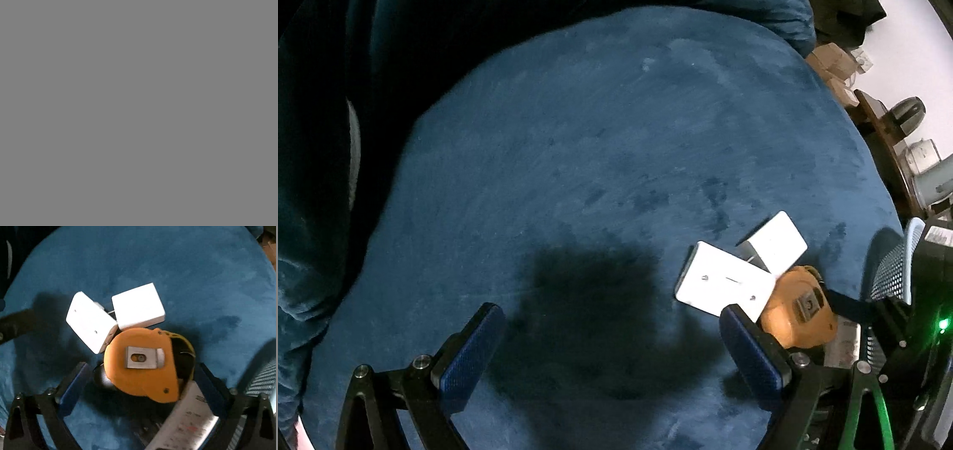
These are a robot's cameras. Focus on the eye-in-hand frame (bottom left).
does the camera sit more than 5 centimeters from the white remote seen at column 184, row 432
=> Yes.
does the camera sit more than 10 centimeters from the spot at pixel column 45, row 324
=> Yes.
does the camera sit more than 5 centimeters from the orange tape measure seen at column 142, row 361
=> Yes.
does the camera sit more than 30 centimeters from the spot at pixel column 69, row 266
=> No.
does the camera sit more than 5.6 centimeters from the spot at pixel column 90, row 308
=> Yes.
